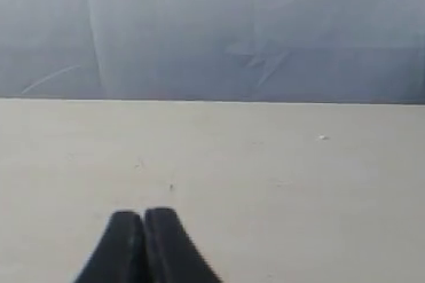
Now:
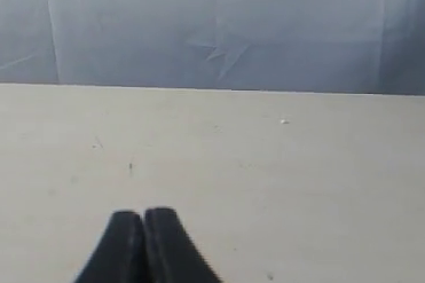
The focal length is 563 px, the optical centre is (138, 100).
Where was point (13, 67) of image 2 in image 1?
[58, 77]
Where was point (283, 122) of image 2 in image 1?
[322, 139]
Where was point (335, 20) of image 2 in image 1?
[376, 27]
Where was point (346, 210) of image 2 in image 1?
[382, 237]
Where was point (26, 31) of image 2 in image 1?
[70, 43]
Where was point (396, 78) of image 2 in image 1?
out of view
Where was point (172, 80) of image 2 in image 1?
[212, 88]
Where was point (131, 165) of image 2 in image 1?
[171, 187]
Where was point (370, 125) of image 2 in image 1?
[410, 142]
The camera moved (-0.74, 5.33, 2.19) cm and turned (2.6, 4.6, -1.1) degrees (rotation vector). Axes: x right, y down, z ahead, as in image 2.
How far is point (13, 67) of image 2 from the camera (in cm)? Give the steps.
Match in image 1: (58, 77)
Lens distortion: small
Without the rotation = (58, 77) rotated by (-2.6, -4.6, 1.1) degrees = (12, 100)
Parallax in y = 100 - 67 = 33 px
Pixels from centre = 100 - 100 = 0 px
Depth = (focal length * move down - pixels from centre * move ahead) / parallax = (563 * 5.33 - 0 * 2.19) / 33 = (3000.79 - 0) / 33 = 3000.79 / 33 = 90.9 cm
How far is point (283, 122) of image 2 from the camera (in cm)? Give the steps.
Match in image 1: (322, 139)
Lens distortion: small
Without the rotation = (322, 139) rotated by (-2.6, -4.6, 1.1) degrees = (273, 167)
Parallax in y = 167 - 122 = 45 px
Pixels from centre = 167 - 100 = 67 px
Depth = (focal length * move down - pixels from centre * move ahead) / parallax = (563 * 5.33 - 67 * 2.19) / 45 = (3000.79 - 146.73) / 45 = 2854.06 / 45 = 63.4 cm
